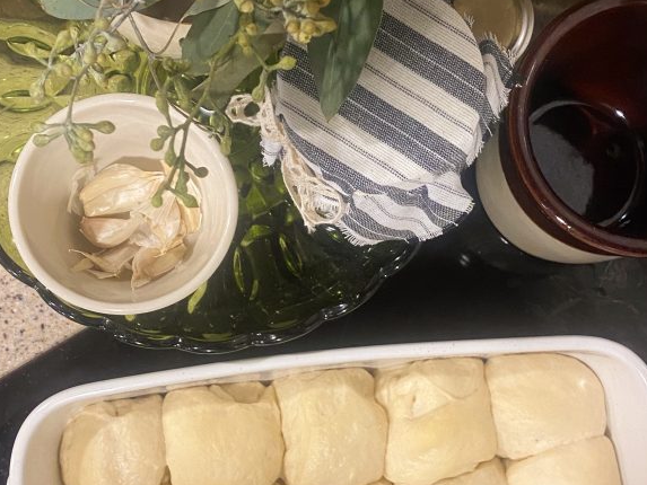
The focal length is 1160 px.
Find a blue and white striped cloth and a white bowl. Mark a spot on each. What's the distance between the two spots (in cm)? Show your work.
Blue and white striped cloth: at (395, 122), depth ~ 48.0 cm
White bowl: at (62, 226), depth ~ 51.2 cm
Offset across the image ~ 15.2 cm
Depth offset = 51.2 - 48.0 = 3.2 cm
Straight-line distance = sqrt(offset across the image**2 + depth offset**2) = sqrt(15.2**2 + 3.2**2) = 15.5 cm
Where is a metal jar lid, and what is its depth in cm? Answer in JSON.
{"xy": [492, 0], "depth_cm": 63.7}
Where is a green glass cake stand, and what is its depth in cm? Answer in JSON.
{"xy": [267, 228], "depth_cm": 57.8}
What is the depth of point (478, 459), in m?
0.582
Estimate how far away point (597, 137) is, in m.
0.632
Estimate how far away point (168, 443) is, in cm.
56.6
